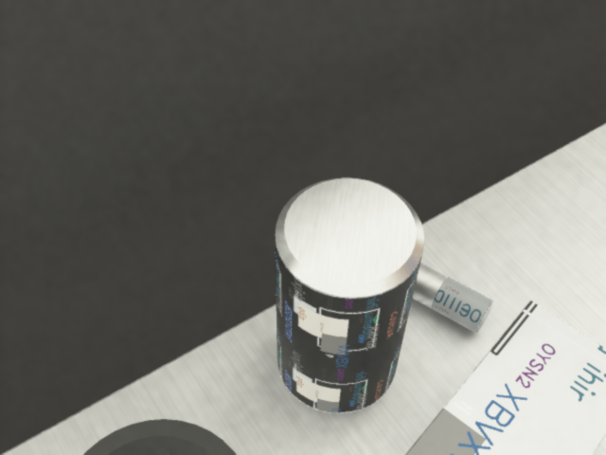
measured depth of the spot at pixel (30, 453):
16.6 inches
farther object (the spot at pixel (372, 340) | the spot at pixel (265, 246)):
the spot at pixel (265, 246)
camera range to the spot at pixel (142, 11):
17.2 inches
